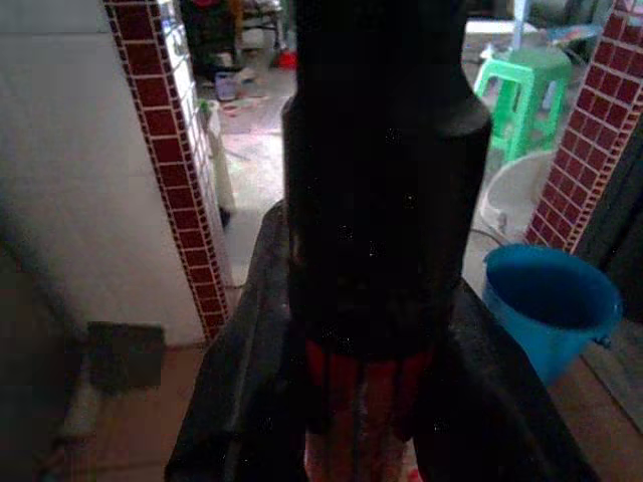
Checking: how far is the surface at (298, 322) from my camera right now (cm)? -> 6.2 centimeters
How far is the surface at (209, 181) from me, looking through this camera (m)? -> 0.909 meters
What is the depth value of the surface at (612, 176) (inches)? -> 35.7 inches
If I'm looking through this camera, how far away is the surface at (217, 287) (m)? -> 0.933 meters
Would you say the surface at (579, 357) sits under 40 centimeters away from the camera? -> no
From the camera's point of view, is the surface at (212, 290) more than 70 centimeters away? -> yes
